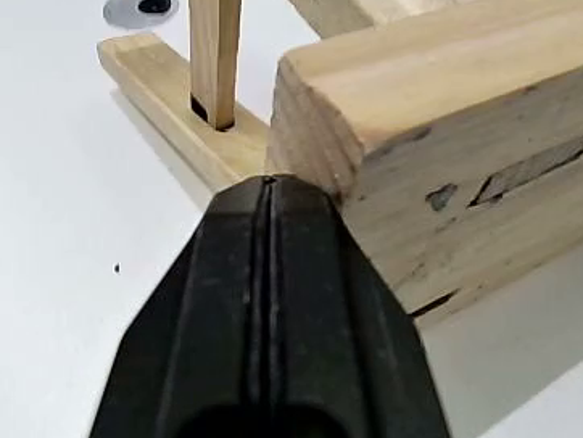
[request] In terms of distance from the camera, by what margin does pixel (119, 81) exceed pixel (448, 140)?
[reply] Something like 0.205 m.
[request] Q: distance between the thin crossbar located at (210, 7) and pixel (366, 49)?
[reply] Somewhere around 0.125 m.
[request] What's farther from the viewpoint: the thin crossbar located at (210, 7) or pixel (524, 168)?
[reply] The thin crossbar located at (210, 7) sits farther back.
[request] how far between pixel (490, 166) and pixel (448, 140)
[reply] 0.022 m or so.
